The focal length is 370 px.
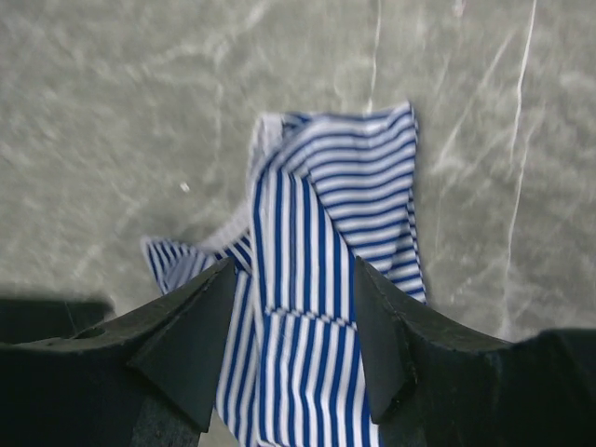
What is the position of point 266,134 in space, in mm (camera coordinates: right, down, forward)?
(-30, -68, 284)

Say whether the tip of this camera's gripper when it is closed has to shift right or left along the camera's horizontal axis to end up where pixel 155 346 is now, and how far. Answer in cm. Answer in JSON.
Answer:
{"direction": "left", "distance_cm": 2.4}

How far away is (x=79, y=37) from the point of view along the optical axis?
1.211 feet

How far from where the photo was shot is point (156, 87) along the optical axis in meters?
0.335

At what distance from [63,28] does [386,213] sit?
0.386m

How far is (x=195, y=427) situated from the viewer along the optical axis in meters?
0.097

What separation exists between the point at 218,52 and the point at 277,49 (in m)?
0.056

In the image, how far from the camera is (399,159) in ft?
0.825

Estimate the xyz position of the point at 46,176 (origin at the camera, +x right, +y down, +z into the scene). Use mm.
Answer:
(-273, -48, 381)

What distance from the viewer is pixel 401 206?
0.249 meters

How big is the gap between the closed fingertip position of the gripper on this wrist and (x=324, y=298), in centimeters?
9.6

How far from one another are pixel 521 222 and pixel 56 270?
0.423 meters

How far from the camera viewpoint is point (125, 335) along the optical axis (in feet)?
0.238

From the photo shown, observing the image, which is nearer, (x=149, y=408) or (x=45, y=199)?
(x=149, y=408)

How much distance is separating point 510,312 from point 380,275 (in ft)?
0.534

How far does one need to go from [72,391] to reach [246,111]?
0.277 meters

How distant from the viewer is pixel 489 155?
241 millimetres

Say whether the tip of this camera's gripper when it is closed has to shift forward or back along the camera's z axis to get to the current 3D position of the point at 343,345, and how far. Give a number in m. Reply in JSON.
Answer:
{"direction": "forward", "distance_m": 0.081}

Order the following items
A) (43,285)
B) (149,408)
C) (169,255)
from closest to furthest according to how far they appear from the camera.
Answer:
(149,408), (169,255), (43,285)

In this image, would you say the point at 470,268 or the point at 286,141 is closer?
the point at 470,268

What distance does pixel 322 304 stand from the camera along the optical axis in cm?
23.8

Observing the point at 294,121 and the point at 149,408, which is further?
the point at 294,121

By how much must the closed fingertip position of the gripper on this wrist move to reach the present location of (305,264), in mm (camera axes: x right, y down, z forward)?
(6, 9, 95)

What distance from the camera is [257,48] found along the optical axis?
300mm

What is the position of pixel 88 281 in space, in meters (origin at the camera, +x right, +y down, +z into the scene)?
(-0.214, 0.059, 0.358)

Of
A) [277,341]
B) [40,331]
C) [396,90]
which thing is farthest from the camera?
[396,90]

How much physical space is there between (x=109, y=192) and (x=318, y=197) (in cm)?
22.1
